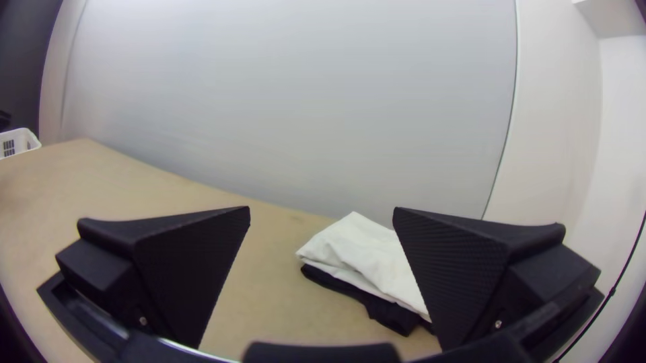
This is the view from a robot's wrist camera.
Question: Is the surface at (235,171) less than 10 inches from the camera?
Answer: no

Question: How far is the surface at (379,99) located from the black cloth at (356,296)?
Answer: 17.5 inches

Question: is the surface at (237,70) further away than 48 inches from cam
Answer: no

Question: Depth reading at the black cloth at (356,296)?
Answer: 11.0 inches

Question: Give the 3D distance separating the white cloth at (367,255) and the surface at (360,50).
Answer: 18.2 inches

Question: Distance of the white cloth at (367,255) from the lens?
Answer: 11.6 inches

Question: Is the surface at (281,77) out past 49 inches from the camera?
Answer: no

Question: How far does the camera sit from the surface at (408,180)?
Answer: 23.4 inches

